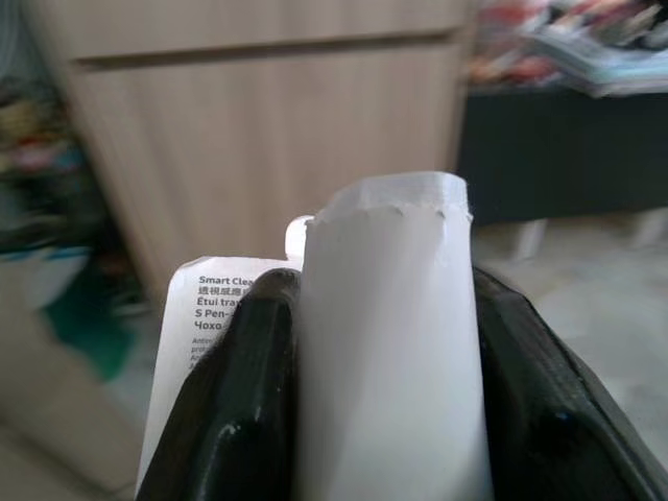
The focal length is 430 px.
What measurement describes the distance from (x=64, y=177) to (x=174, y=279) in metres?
0.970

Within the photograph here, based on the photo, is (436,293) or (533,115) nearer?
(436,293)

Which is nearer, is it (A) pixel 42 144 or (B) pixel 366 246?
(B) pixel 366 246

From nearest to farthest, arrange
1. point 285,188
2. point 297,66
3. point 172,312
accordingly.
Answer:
point 172,312
point 297,66
point 285,188

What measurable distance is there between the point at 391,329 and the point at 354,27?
585 mm

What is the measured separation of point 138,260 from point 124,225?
7.6 cm

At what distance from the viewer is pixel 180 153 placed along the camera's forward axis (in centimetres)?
63.1

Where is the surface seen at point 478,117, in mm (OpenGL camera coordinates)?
(273, 261, -827)

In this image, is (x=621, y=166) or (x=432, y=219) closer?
(x=432, y=219)

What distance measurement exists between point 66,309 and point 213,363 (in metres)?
0.905

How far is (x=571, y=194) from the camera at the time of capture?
96.2 centimetres

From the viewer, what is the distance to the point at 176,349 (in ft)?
0.333

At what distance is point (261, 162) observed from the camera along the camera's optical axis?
65.8 cm

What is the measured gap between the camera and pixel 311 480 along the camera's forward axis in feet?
0.201

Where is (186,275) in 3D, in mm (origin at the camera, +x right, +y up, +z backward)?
(-37, -6, -101)

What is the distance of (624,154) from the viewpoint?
35.96 inches

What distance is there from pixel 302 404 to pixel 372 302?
0.020 metres

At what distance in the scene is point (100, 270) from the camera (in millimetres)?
929

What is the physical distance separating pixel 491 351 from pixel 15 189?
1.204 meters

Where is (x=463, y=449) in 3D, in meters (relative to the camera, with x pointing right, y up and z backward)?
(0.017, -0.028, -0.059)

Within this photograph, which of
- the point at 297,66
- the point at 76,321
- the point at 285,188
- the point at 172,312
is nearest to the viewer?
the point at 172,312

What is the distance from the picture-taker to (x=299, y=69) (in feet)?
1.906

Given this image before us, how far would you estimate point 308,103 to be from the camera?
612mm
